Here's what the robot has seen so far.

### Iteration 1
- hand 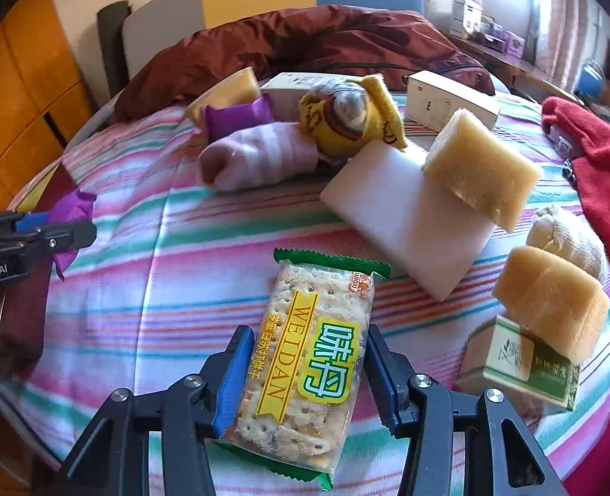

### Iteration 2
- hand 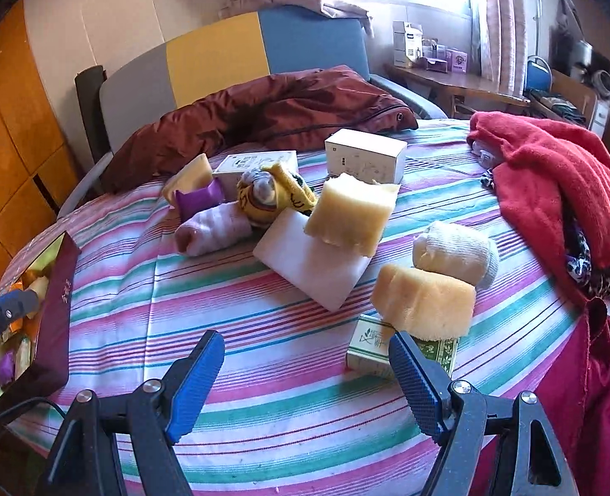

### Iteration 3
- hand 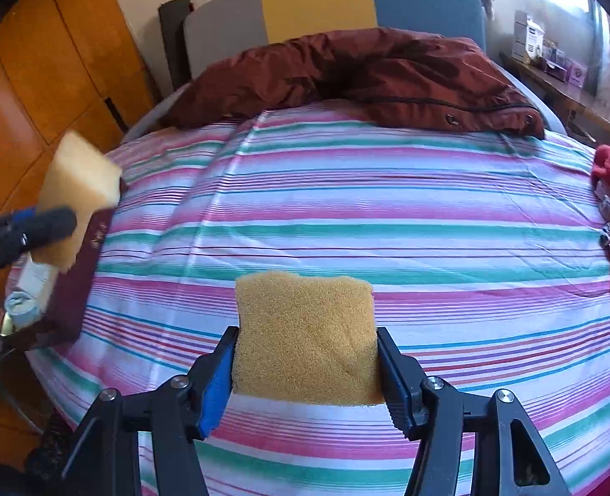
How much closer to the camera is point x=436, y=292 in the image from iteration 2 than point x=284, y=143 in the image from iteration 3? 16.9 centimetres
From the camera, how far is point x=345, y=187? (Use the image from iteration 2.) 19.2 centimetres
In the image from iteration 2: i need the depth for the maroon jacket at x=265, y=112 41.5 centimetres
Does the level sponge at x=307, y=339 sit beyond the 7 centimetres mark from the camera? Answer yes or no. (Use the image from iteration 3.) yes
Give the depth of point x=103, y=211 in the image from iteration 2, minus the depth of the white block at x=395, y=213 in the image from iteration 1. 27.3 centimetres
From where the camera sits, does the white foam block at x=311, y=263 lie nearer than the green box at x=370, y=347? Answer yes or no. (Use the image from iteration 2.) no
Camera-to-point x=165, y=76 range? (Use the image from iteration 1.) 27.1 centimetres
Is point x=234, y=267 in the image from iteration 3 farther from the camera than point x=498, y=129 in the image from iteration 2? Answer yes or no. no
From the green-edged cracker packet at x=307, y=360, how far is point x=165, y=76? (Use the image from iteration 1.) 39.7 centimetres
